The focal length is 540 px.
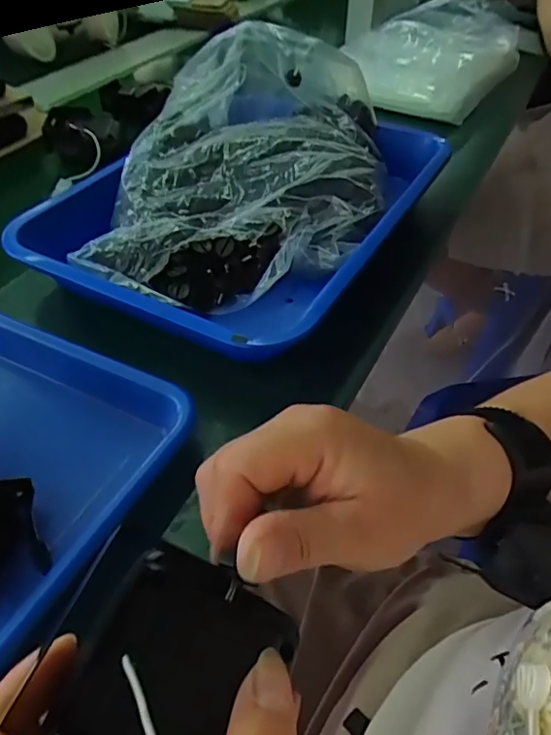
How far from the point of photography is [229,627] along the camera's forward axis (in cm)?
17.7

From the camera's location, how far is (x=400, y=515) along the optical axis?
0.660 ft

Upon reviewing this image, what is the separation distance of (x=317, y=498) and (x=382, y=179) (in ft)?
1.27

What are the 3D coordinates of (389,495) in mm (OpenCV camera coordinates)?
(42, 47, 201)

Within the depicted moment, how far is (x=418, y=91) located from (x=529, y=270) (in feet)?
1.41

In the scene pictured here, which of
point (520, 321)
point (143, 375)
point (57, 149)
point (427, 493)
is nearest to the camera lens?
point (427, 493)

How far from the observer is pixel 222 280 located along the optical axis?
429 mm

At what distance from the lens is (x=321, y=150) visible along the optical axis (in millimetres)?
490

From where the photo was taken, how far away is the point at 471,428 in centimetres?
26.6

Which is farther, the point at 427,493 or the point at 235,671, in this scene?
the point at 427,493

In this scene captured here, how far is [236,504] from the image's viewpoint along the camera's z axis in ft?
0.64

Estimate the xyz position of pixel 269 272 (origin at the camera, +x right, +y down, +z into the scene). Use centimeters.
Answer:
(-0.5, -7.4, 42.4)

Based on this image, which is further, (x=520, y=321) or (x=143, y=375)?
(x=520, y=321)

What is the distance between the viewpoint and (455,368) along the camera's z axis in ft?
3.99

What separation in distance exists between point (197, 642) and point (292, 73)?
0.54 meters

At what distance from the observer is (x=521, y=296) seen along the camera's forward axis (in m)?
1.01

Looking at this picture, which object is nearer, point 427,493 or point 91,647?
point 91,647

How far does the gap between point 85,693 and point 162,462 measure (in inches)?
5.41

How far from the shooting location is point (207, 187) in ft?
1.57

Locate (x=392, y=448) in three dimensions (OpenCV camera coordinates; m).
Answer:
(0.047, 0.033, 0.219)

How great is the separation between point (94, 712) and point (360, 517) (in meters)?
0.10

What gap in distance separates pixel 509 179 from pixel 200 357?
2.347 ft

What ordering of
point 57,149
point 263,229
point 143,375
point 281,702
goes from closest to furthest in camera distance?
1. point 281,702
2. point 143,375
3. point 263,229
4. point 57,149
